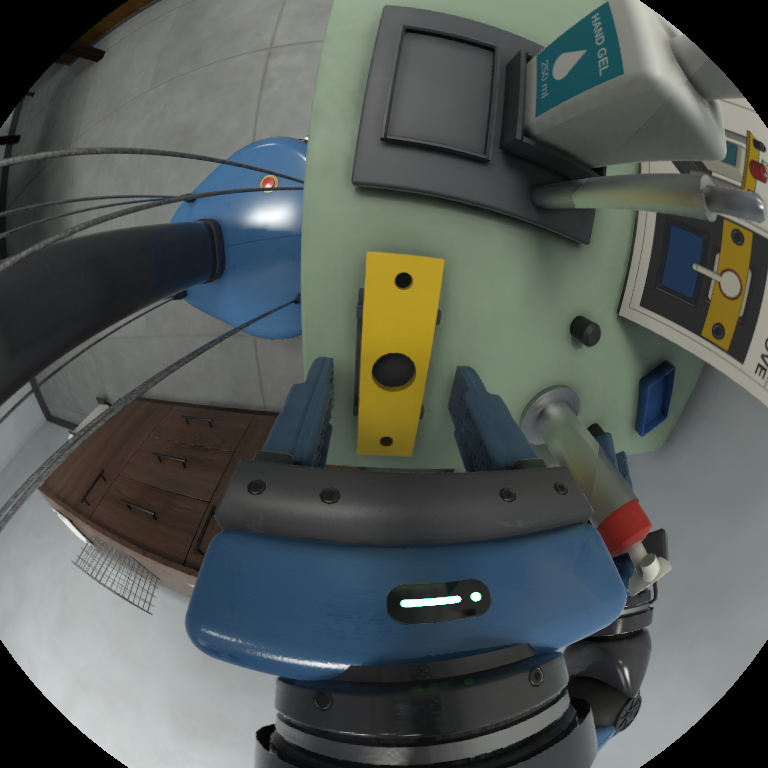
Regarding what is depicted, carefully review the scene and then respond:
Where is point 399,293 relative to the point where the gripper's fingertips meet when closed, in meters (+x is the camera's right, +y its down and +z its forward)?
(0.003, -0.047, -0.014)

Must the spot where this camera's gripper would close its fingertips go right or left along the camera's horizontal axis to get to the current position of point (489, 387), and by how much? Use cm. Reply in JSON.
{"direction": "right", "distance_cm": 7.2}

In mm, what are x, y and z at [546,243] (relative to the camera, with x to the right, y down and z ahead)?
(103, -89, 140)

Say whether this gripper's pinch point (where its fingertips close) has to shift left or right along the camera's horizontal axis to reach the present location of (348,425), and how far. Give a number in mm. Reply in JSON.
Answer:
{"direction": "left", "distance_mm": 32}

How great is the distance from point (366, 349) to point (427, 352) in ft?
0.114

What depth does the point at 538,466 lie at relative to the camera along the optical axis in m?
0.081

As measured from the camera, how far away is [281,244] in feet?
1.957

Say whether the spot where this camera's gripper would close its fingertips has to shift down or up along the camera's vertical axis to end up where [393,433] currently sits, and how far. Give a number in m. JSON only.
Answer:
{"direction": "down", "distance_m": 0.034}

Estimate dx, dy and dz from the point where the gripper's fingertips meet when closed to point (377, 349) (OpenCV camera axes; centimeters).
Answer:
(-0.9, -1.9, 0.2)

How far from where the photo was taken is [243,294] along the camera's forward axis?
0.655 m

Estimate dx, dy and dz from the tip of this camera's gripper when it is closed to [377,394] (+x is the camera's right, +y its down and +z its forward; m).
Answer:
(-0.009, 0.007, 0.017)

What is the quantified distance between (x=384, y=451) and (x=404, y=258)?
0.425 feet

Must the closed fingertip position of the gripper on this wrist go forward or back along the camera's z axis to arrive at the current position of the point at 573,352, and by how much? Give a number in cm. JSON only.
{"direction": "forward", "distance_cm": 2.6}

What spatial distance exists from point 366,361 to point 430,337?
0.039m

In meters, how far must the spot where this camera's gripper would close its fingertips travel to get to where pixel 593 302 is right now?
0.161

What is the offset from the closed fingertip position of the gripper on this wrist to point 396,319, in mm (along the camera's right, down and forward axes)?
(1, -34, -7)

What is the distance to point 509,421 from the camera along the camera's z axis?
0.105 meters

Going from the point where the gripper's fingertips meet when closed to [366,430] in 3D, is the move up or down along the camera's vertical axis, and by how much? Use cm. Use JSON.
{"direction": "down", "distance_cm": 3.2}

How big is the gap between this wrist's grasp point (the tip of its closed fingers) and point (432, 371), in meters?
0.043

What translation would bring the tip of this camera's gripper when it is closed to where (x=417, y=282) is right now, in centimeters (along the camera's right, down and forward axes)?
(1.2, -5.2, -1.7)
